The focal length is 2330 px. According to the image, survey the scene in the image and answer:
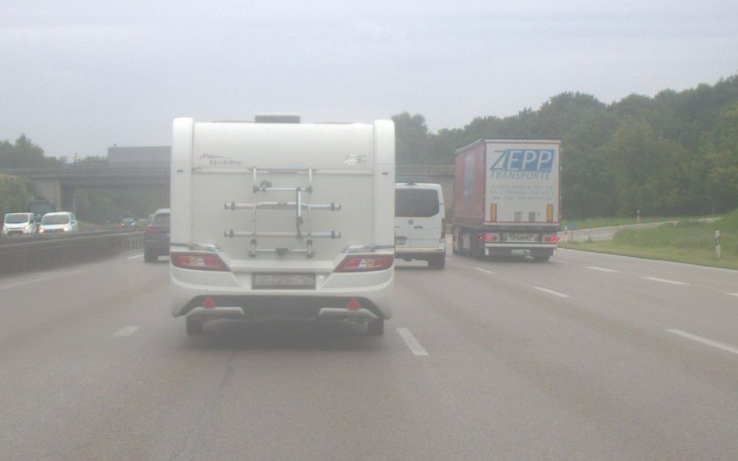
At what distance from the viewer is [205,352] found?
80.3 feet

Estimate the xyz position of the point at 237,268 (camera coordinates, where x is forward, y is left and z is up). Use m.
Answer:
(23.95, 1.35, -0.39)

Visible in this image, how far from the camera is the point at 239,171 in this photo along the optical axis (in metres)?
24.0

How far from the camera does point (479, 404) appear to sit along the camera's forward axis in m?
18.3

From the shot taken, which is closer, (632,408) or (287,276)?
(632,408)

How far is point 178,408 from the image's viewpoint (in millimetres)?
17618

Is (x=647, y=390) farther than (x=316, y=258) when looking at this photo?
No

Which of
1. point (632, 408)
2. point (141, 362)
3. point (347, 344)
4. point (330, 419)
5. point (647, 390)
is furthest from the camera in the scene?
point (347, 344)

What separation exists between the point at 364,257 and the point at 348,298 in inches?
17.6

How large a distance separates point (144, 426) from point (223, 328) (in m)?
7.78

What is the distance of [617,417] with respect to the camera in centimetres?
1734

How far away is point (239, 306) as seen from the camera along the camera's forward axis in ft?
78.6

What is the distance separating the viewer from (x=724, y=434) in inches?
632

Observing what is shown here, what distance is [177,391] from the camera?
19.2 meters

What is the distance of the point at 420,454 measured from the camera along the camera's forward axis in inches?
574

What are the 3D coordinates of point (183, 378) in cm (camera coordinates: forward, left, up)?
(2081, 166, -131)

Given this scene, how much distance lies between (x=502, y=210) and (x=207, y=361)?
51458 millimetres

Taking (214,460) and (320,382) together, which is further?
(320,382)

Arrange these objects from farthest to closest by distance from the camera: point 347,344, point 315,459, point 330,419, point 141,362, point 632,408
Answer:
point 347,344 → point 141,362 → point 632,408 → point 330,419 → point 315,459

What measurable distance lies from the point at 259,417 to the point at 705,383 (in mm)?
5062

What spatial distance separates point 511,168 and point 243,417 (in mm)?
57570

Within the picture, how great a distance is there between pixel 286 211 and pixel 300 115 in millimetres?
1044

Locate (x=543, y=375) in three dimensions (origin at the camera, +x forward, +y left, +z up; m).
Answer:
(21.40, -1.60, -1.33)
